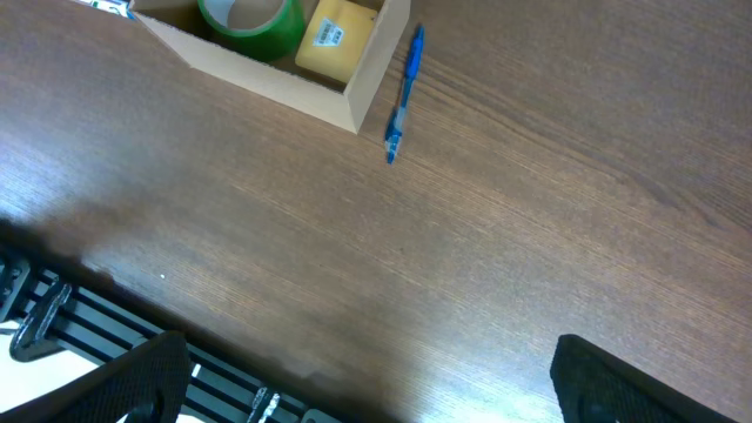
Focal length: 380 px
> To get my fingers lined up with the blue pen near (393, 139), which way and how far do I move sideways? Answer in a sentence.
The side-to-side move that centers the gripper on the blue pen near (393, 139) is 1.8 cm to the right.
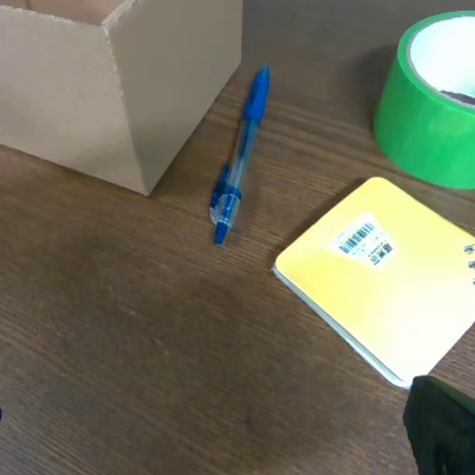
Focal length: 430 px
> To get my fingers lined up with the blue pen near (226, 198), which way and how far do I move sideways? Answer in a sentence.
The side-to-side move that centers the gripper on the blue pen near (226, 198) is 1.1 cm to the right.
